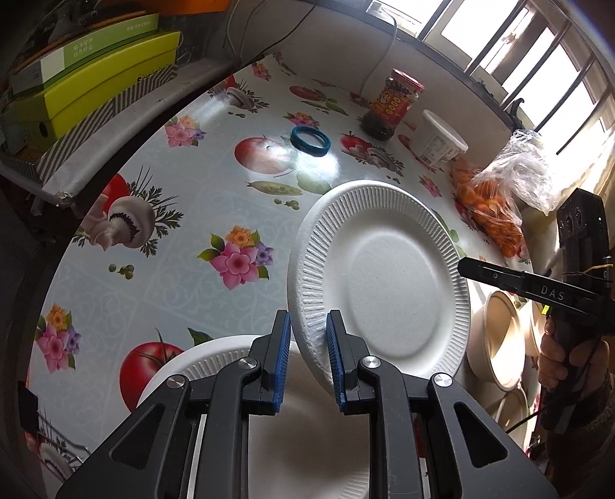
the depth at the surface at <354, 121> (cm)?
38.9cm.
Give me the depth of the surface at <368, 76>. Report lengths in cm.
41.1cm from the camera.
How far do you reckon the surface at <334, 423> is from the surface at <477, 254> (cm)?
Roughly 35.9cm in a straight line.
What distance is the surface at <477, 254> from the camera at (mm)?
It's roughly 331mm from the lens.
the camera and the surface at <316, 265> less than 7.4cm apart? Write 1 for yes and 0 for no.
0
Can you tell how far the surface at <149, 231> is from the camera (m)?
That's 0.168m.
